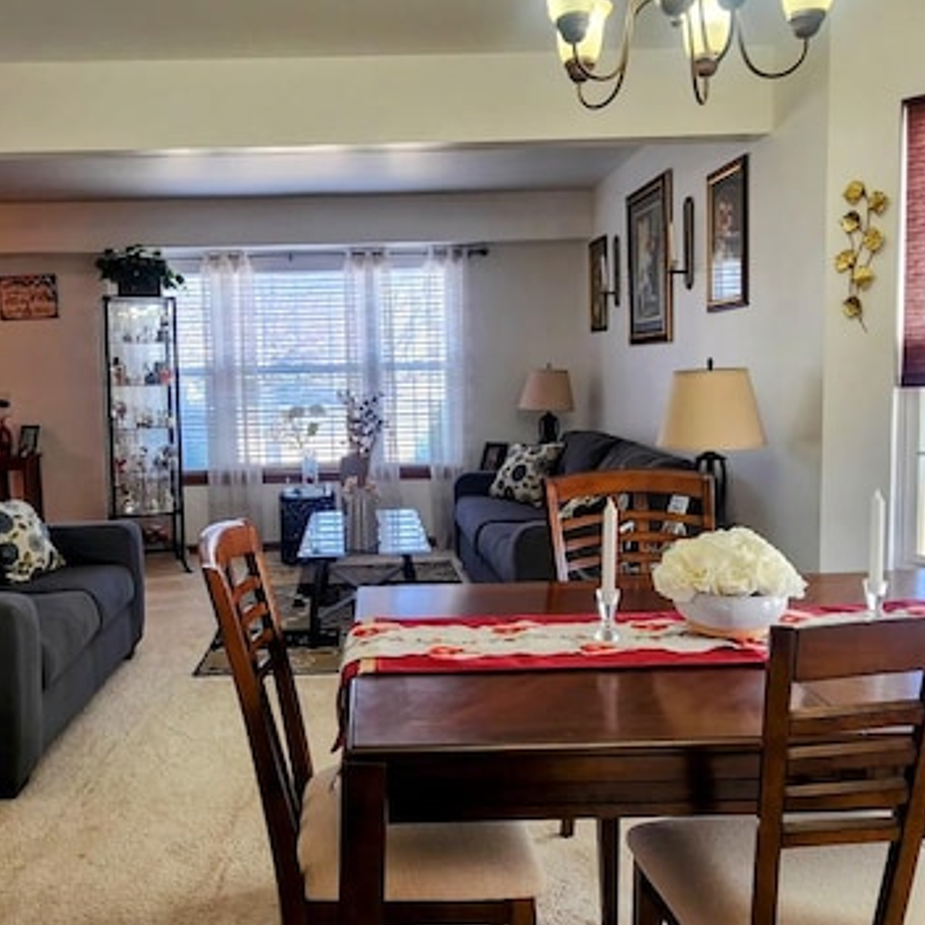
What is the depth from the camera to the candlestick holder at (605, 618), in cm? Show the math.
Edges: (607, 588), (607, 643)
Actual size across the line of sight ~ 10.9 cm
Size in the image = 643 - 588 = 55 px
Focal length ~ 890 px
Distance from the camera = focal length * actual size / size in the image = 890 * 10.9 / 55 = 176.4 cm
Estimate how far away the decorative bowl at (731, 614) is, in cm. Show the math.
Edges: (673, 605), (788, 606)
Actual size across the line of sight ~ 22.4 cm
Size in the image = sqrt((788 - 673)**2 + (606 - 605)**2) = 115 px
Distance from the camera = focal length * actual size / size in the image = 890 * 22.4 / 115 = 173.4 cm
